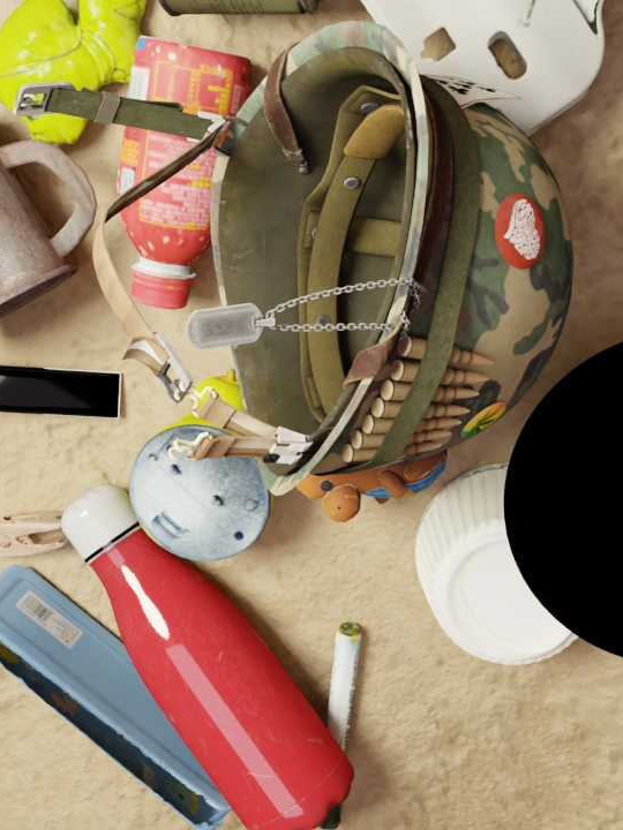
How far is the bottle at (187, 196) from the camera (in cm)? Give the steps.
Edges: (199, 47), (144, 305)
Physical span ≈ 14.1 cm
Span in pixels = √((199 - 144)² + (305 - 47)²) = 264 px
Focal length ≈ 1060 px
Distance = focal length · physical span / span in pixels = 1060 · 14.1 / 264 = 56.6 cm
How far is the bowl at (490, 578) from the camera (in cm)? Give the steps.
Edges: (456, 478), (532, 663)
Physical span ≈ 11.5 cm
Span in pixels = √((532 - 456)² + (663 - 478)²) = 200 px
Distance = focal length · physical span / span in pixels = 1060 · 11.5 / 200 = 61.0 cm
